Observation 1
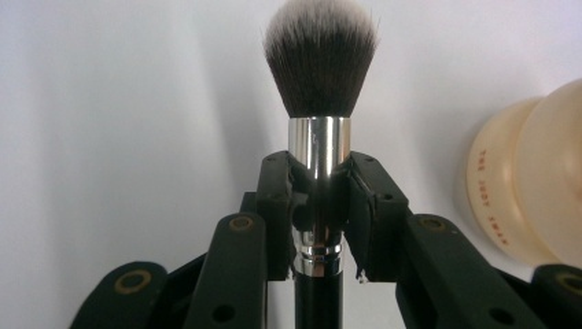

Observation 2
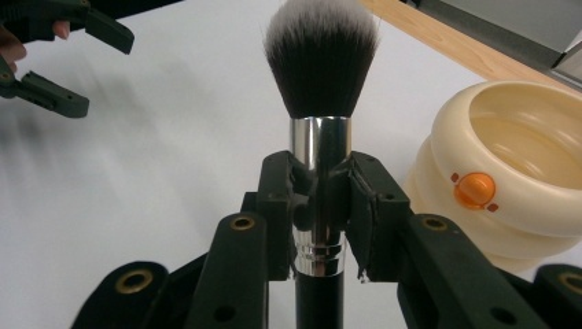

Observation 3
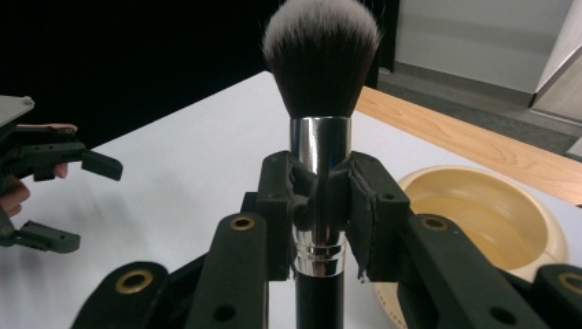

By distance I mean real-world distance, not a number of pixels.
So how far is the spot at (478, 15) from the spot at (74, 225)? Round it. Somewhere around 172 cm.
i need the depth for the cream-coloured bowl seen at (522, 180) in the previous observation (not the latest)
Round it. The cream-coloured bowl seen at (522, 180) in the previous observation (not the latest) sits about 14 cm away.
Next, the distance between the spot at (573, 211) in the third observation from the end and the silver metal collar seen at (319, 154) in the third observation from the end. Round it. Around 12 cm.
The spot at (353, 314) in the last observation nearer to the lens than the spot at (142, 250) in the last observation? Yep
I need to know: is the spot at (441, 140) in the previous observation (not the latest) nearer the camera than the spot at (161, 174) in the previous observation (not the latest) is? Yep
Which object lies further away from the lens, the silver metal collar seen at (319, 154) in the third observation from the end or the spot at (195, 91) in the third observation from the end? The spot at (195, 91) in the third observation from the end is more distant.
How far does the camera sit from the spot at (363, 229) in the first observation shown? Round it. Close to 8 cm.
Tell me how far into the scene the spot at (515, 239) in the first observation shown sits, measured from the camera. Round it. Maybe 16 cm.
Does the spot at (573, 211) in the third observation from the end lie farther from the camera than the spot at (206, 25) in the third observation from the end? Nope
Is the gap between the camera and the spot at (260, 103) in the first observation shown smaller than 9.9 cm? Nope
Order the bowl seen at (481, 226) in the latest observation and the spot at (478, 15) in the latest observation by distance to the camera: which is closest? It looks like the bowl seen at (481, 226) in the latest observation is nearer.
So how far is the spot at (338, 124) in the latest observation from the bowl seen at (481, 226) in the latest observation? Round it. They're about 19 cm apart.
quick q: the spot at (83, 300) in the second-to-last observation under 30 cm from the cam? Yep
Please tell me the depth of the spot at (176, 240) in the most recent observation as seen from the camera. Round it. Close to 32 cm.
